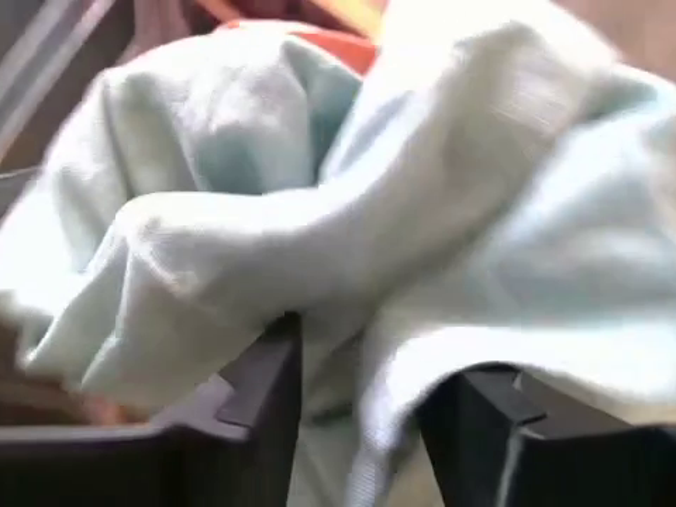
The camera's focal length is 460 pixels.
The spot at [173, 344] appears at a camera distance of 0.103 m.
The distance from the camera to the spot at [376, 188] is 0.089 m.
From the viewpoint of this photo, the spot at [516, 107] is 0.096 m away.
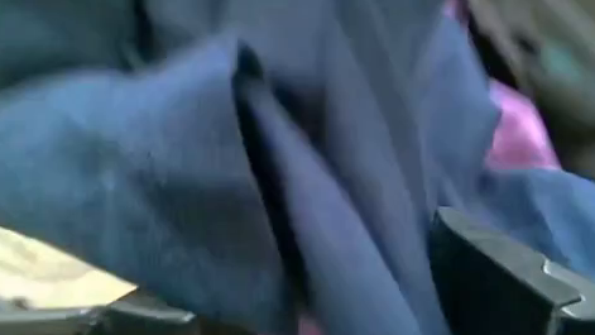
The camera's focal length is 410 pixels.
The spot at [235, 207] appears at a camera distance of 0.076 m.
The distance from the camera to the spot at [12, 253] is 0.502 m.
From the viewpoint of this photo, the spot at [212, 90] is 0.074 m away.
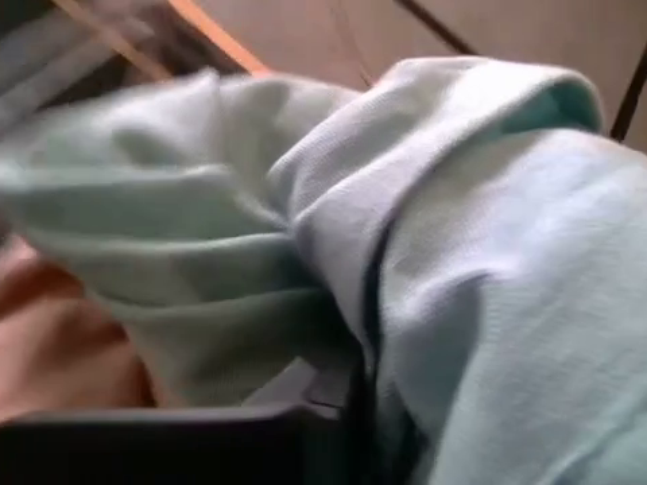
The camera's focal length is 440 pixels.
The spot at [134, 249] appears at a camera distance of 0.109 m.
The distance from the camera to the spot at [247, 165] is 0.120 m.
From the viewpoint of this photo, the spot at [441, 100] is 0.092 m away.
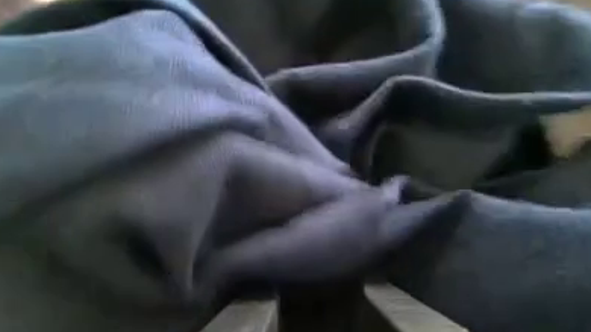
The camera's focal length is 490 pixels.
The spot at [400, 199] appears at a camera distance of 0.102 m.
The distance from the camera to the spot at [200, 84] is 0.090 m.
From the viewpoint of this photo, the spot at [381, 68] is 0.108 m away.
